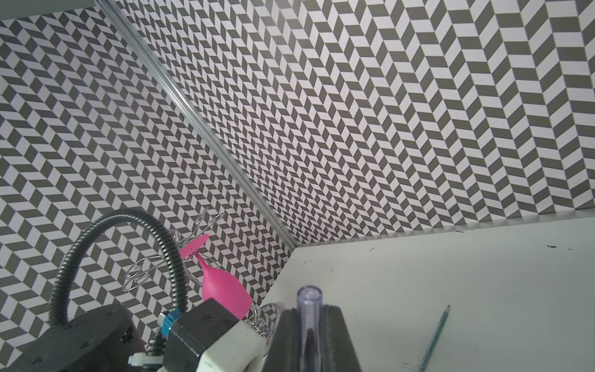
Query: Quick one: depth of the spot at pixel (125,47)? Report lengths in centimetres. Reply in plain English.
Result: It's 69.1 cm away.
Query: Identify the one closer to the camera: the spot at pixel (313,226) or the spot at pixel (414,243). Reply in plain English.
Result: The spot at pixel (414,243) is nearer the lens.
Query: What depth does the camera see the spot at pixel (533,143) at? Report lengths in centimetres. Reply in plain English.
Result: 40.1 cm.
